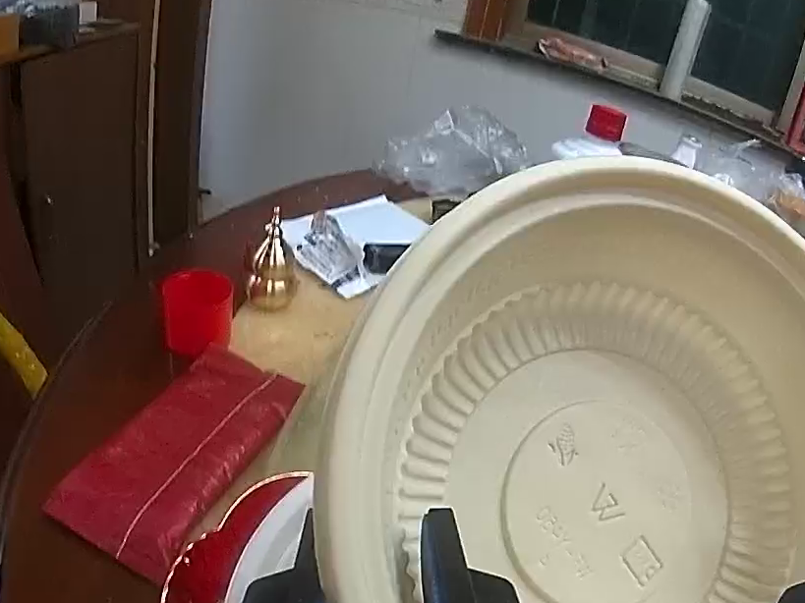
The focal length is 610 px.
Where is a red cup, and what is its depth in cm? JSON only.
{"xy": [198, 301], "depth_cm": 43.6}
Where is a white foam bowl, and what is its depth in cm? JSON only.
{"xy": [651, 411], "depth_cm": 15.0}
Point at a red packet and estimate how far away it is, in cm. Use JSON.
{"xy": [138, 491], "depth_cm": 31.0}
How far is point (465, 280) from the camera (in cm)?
11.8
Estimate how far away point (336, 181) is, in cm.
72.8
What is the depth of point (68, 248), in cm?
121.8
